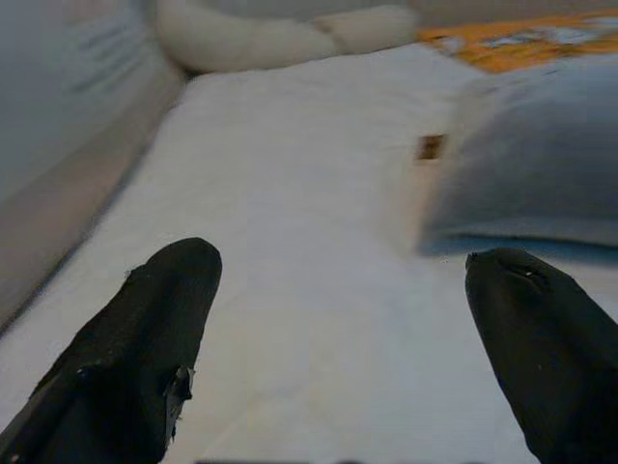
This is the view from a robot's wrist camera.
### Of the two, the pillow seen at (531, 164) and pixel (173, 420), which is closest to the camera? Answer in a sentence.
Of pixel (173, 420) and the pillow seen at (531, 164), the one nearer the lens is pixel (173, 420).

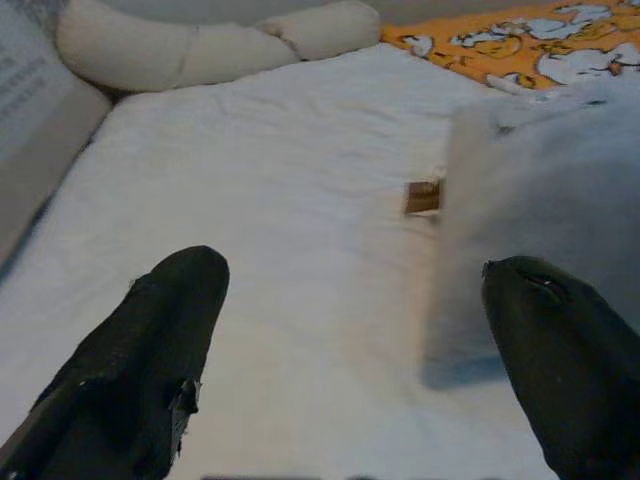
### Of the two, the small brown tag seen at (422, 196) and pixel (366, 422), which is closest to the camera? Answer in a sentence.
Of pixel (366, 422) and the small brown tag seen at (422, 196), the one nearer the lens is pixel (366, 422).

